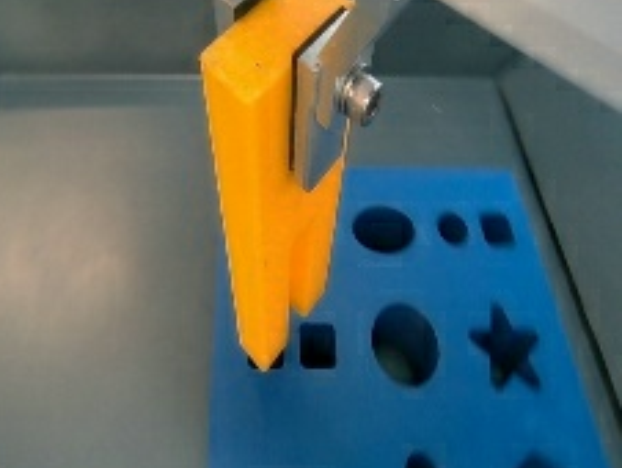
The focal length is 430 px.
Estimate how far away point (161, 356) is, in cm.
31.9
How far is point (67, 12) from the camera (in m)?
0.411
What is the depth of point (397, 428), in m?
0.250
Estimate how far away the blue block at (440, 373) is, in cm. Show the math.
True size ≈ 22.7 cm
Opposite edges: (213, 373), (576, 373)
Size in pixels = 576 - 213 = 363 px
Distance = focal length * true size / size in pixels = 430 * 22.7 / 363 = 26.9 cm
